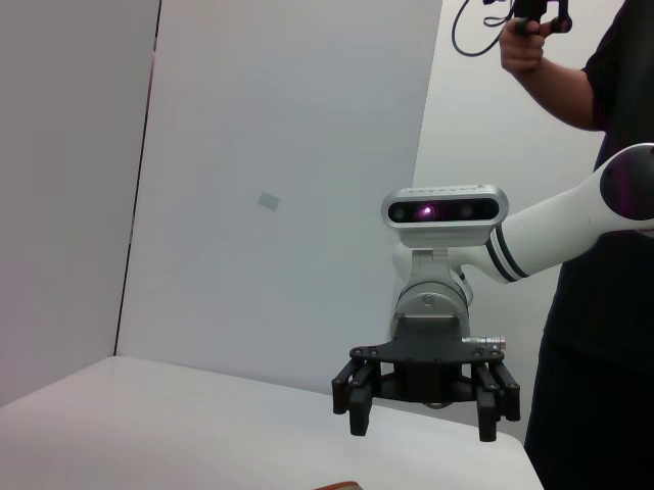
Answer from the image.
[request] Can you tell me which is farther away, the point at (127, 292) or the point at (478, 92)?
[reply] point at (478, 92)
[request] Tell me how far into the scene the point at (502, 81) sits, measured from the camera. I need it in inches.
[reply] 69.0
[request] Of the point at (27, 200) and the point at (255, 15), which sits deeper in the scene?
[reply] point at (255, 15)
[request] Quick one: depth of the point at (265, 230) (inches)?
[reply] 35.7
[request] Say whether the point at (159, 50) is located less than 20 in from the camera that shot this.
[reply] no
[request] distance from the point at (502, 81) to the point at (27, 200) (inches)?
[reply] 56.1
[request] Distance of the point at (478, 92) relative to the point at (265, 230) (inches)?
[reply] 42.7
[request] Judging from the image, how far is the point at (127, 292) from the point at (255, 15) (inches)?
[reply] 17.5
